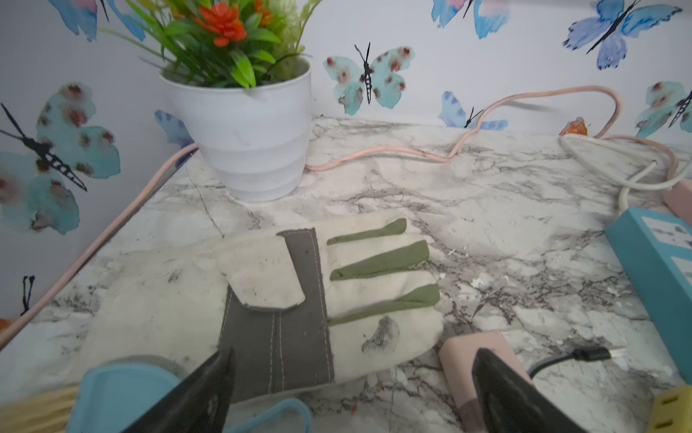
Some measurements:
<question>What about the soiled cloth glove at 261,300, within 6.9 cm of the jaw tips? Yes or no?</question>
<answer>no</answer>
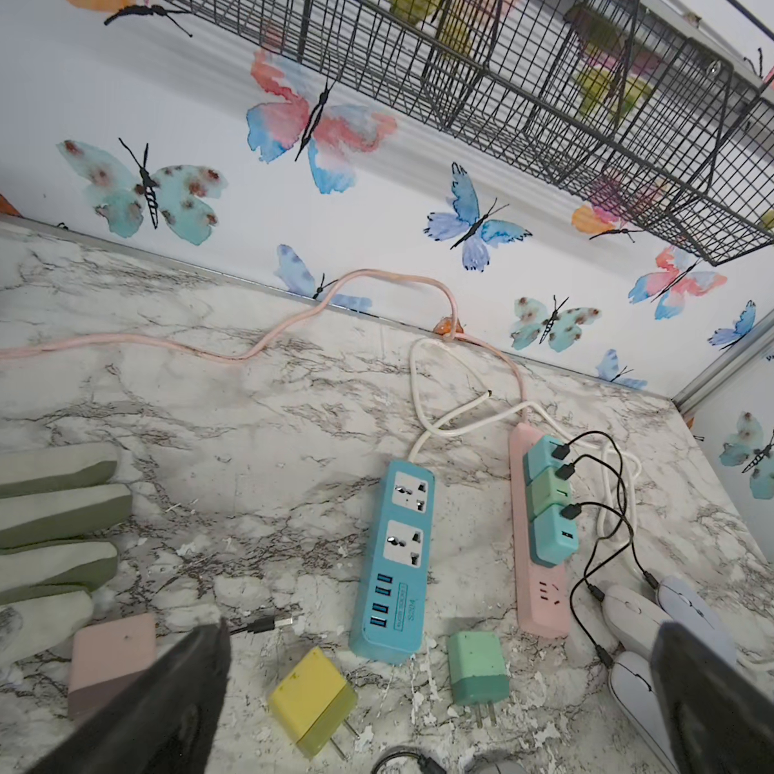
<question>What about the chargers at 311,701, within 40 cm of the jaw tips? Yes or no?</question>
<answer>yes</answer>
